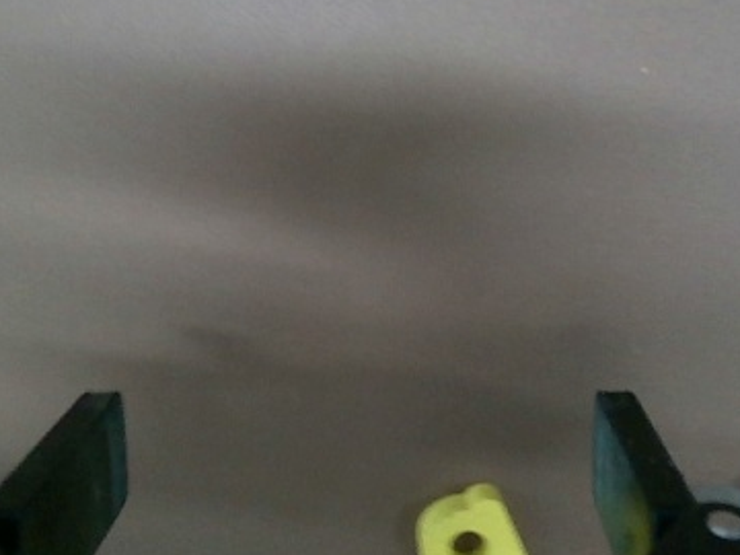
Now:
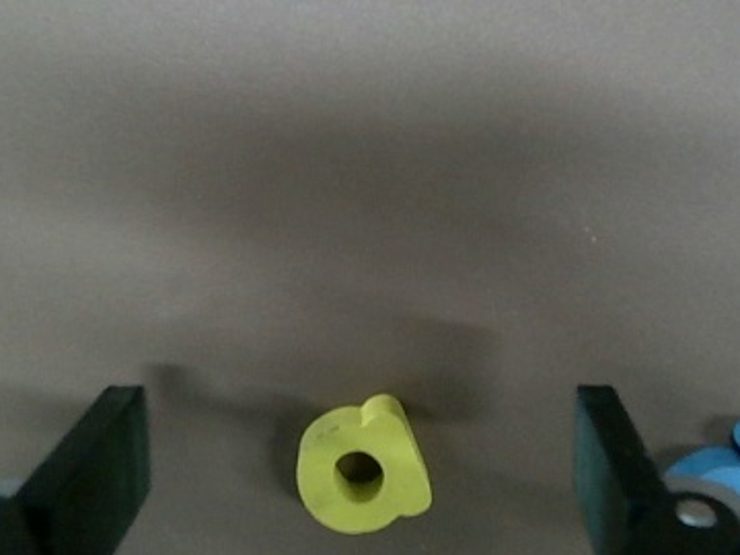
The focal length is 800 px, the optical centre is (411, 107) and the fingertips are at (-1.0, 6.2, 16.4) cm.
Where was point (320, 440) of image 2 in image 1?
[436, 525]
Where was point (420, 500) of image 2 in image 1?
out of view
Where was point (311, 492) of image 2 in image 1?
out of view
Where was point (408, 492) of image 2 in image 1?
out of view
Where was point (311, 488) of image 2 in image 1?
out of view
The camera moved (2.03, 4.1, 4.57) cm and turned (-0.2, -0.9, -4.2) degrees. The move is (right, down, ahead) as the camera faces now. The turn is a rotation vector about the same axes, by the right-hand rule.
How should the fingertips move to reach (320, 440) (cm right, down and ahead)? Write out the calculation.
Same point in image 1: (436, 525)
Lens distortion: small
Corrected for the turn = (436, 525) rotated by (0.2, 0.9, 4.2) degrees = (418, 523)
Shift in x = 418 - 320 = 98 px
Pixels from centre = 418 - 411 = 7 px
Depth = (focal length · move right - pixels from centre · move ahead) / shift = (800 · 2.03 - 7 · 4.57) / 98 = (1624 - 31.99) / 98 = 1592.01 / 98 = 16.2 cm
Right of the camera = (x - centre x) · depth / focal length = (320 - 411) · 16.2 / 800 = -1.8 cm
Down from the camera = (y - centre y) · depth / focal length = (440 - 107) · 16.2 / 800 = 6.7 cm
From the fingertips = (right, down, depth) - fingertips = (-1.8, 6.7, 16.2) - (-1.0, 6.2, 16.4) = (-0.8, 0.5, -0.2) cm
Would closing now pinch that exact spot? yes
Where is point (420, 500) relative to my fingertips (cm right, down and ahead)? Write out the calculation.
Same point in image 1: out of view, so can't triangulate
Depth ≈ 16.4 cm
Right of the camera = (x - centre x) · depth / focal length = (420 - 411) · 16.4 / 800 = 0.2 cm
Down from the camera = (y - centre y) · depth / focal length = (500 - 107) · 16.4 / 800 = 8.1 cm
From the fingertips = (right, down, depth) - fingertips = (0.2, 8.1, 16.4) - (-1.0, 6.2, 16.4) = (1.2, 1.9, 0.0) cm
Would closing now pinch that exact spot? no
